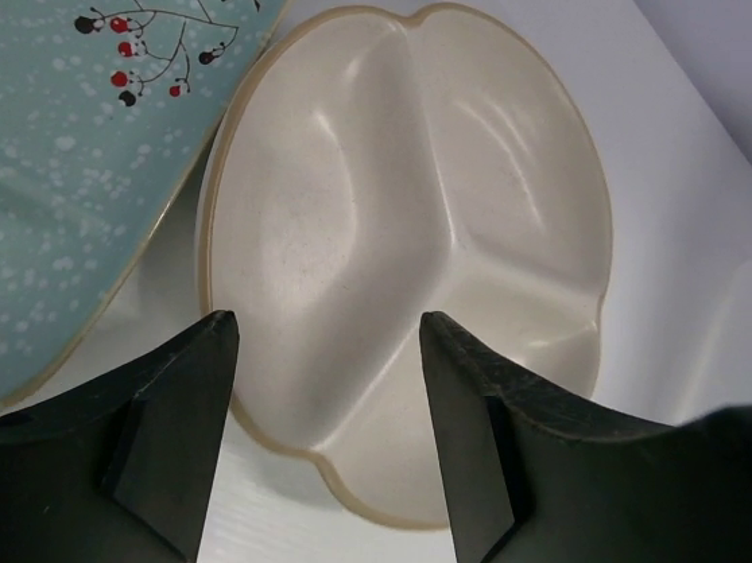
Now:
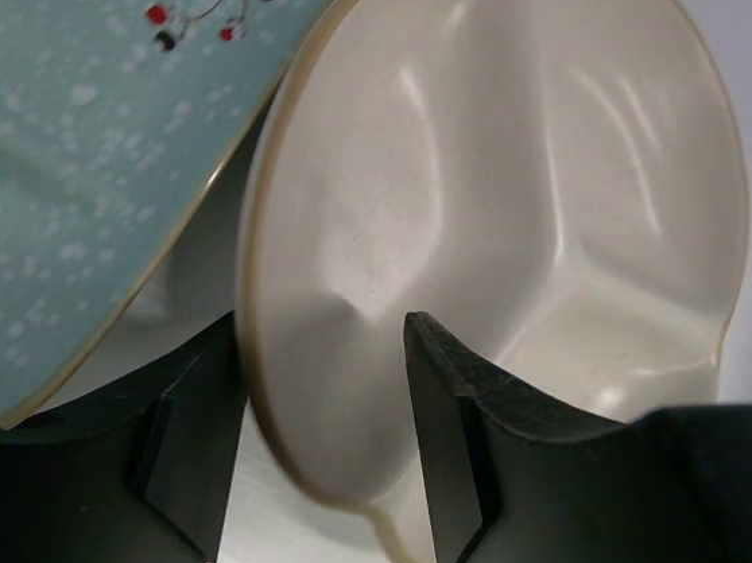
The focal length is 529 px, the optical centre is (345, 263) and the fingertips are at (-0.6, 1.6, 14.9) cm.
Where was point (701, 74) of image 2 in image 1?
[557, 99]
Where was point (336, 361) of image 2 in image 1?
[279, 340]
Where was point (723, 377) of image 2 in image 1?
[603, 341]
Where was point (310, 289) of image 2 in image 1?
[255, 287]
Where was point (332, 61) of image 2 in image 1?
[257, 108]
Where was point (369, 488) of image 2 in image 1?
[312, 438]
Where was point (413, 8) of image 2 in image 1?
[319, 64]
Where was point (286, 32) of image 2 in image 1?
[221, 87]
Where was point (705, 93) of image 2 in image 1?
[562, 113]
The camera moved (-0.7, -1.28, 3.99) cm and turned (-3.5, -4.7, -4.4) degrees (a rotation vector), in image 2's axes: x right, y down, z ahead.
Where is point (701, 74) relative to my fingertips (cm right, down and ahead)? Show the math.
Match in image 1: (557, 99)
Lens distortion: small
Corrected for the turn = (557, 99) rotated by (3.5, 4.7, 4.4) degrees = (628, 75)
Disparity in x = 628 - 701 = -73 px
Pixels from centre = 628 - 345 = 283 px
Depth = (focal length * move right - pixels from centre * move ahead) / disparity = (529 * (-0.7) - 283 * 3.99) / (-73) = (-370.3 - 1129.17) / (-73) = -1499.47 / (-73) = 20.5 cm
Right of the camera ≈ 14.0 cm
Down from the camera ≈ -7.4 cm
From the fingertips = (right, down, depth) - fingertips = (14.0, -7.4, 20.5) - (-0.6, 1.6, 14.9) = (14.6, -9.0, 5.6) cm
If I closed now, would that point be between the fingertips? no
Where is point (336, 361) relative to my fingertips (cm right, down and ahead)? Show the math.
Match in image 1: (279, 340)
Lens distortion: small
Corrected for the turn = (279, 340) rotated by (3.5, 4.7, 4.4) degrees = (319, 303)
Disparity in y = 303 - 361 = -58 px
Pixels from centre = 303 - 263 = 40 px
Depth = (focal length * move down - pixels from centre * move ahead) / disparity = (529 * (-1.28) - 40 * 3.99) / (-58) = (-677.12 - 159.6) / (-58) = -836.72 / (-58) = 14.4 cm
Right of the camera = (x - centre x) * depth / focal length = (336 - 345) * 14.4 / 529 = -0.2 cm
Down from the camera = (y - centre y) * depth / focal length = (361 - 263) * 14.4 / 529 = 2.7 cm
From the fingertips = (right, down, depth) - fingertips = (-0.2, 2.7, 14.4) - (-0.6, 1.6, 14.9) = (0.4, 1.1, -0.5) cm
If I closed now, would that point be between the fingertips? yes
